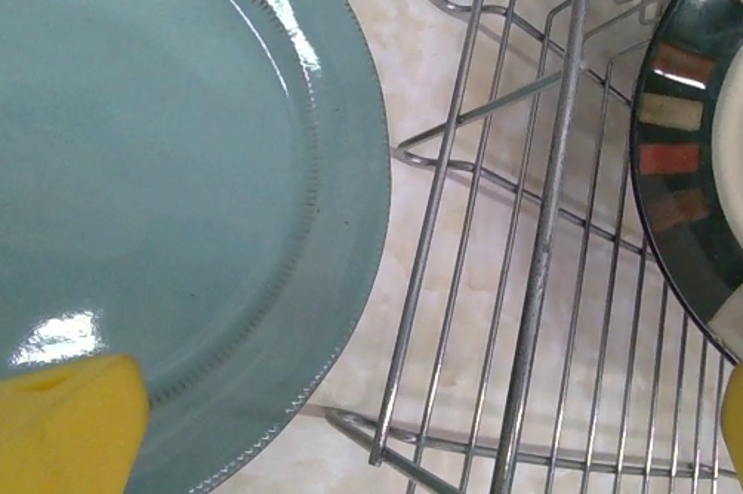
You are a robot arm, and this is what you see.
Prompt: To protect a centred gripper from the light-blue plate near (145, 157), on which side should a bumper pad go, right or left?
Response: left

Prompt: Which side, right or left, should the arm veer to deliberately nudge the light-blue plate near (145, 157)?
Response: left

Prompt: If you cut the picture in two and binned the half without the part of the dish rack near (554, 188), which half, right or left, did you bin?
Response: left

